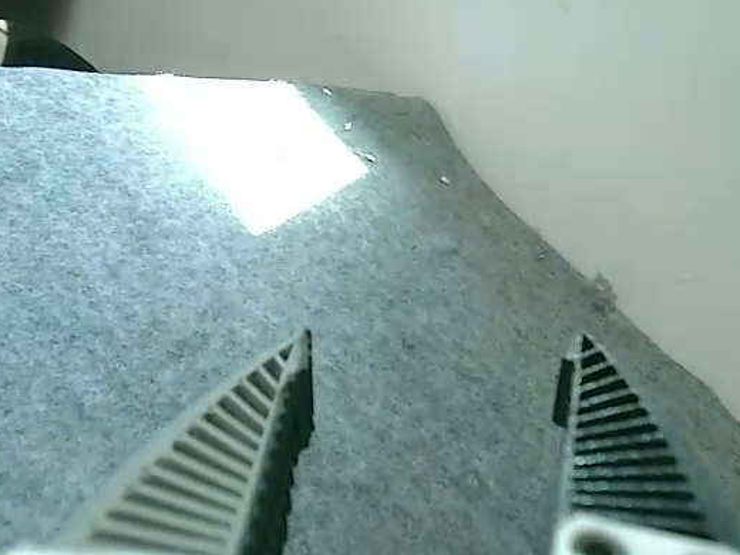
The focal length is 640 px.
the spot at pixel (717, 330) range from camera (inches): 18.7
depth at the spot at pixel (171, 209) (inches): 15.2
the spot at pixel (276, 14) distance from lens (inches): 32.2
